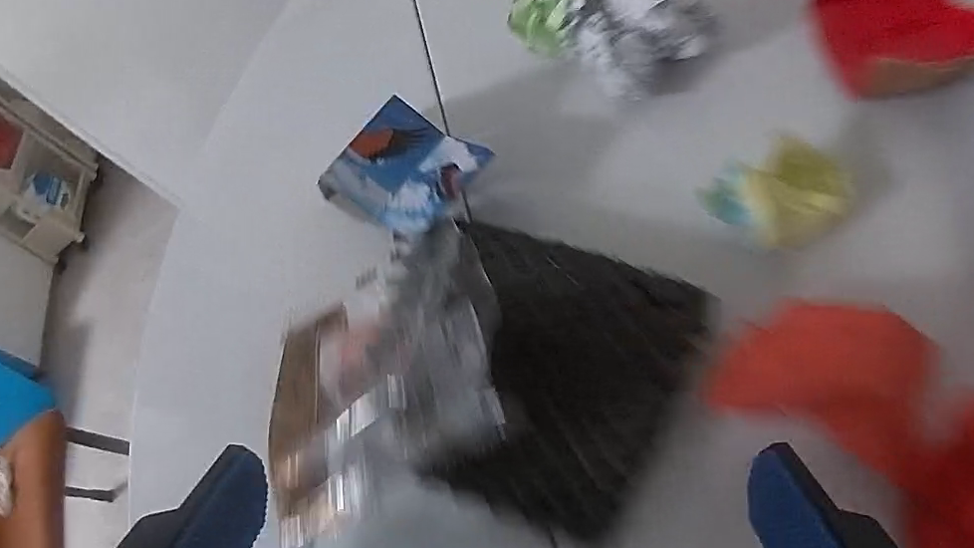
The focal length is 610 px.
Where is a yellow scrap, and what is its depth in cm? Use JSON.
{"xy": [786, 189], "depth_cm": 18.5}
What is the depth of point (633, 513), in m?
0.18
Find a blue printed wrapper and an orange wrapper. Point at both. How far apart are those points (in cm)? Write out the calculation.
Blue printed wrapper: at (407, 164), depth: about 23.9 cm
Orange wrapper: at (826, 364), depth: about 15.3 cm
Gap in the image plane: about 14.6 cm
Depth gap = 23.9 - 15.3 = 8.6 cm
Straight-line distance = sqrt(gap in the image plane^2 + depth gap^2) = sqrt(14.6^2 + 8.6^2) = 16.9 cm
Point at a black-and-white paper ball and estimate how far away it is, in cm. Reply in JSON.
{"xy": [636, 25], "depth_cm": 21.8}
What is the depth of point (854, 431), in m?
0.14
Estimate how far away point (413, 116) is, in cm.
25.3
